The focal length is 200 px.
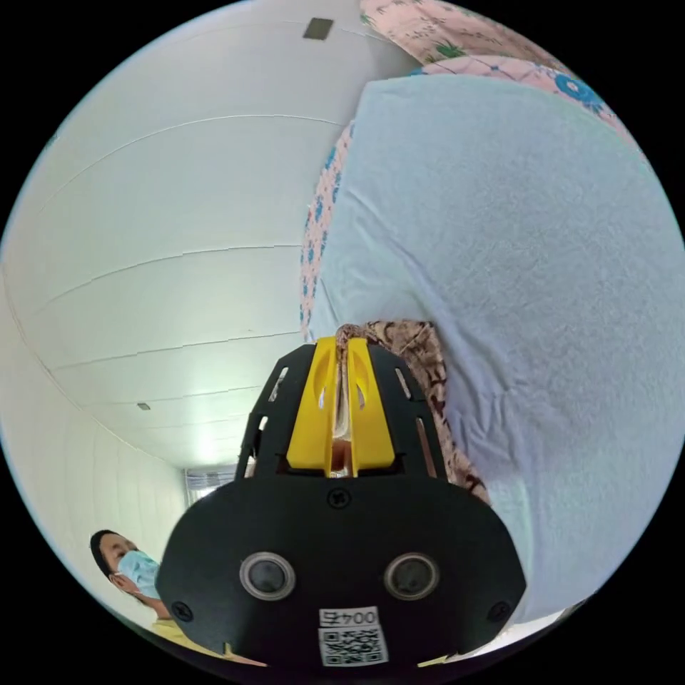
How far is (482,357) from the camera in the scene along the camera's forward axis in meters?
0.179

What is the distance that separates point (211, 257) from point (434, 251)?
3.004 feet

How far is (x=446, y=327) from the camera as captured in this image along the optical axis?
8.60 inches

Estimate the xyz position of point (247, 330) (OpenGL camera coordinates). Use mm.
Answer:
(-556, 111, -1116)

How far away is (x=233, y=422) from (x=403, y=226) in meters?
2.248

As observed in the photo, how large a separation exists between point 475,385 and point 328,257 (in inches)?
20.41

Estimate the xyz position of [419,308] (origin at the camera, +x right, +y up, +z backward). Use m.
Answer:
(0.107, 0.055, -0.258)

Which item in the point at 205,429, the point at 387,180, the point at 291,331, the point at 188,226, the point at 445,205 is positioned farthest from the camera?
the point at 205,429

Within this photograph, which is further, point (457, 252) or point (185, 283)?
point (185, 283)

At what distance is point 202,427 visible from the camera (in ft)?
5.713

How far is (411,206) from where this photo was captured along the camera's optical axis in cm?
23.2

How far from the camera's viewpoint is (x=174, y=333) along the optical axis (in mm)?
921

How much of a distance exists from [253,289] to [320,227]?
514 millimetres

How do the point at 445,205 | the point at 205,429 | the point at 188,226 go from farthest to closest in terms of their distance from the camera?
the point at 205,429 > the point at 188,226 > the point at 445,205

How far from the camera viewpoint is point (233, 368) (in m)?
1.302

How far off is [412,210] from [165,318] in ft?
4.019

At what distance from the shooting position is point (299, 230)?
2.607 ft

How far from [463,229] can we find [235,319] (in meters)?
1.125

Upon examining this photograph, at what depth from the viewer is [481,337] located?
0.583 feet

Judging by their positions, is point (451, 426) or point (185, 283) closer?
point (451, 426)

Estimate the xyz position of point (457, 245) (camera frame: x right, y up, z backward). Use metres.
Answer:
(0.131, 0.115, -0.184)

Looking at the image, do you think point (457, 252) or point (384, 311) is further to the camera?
point (384, 311)

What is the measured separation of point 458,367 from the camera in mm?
207
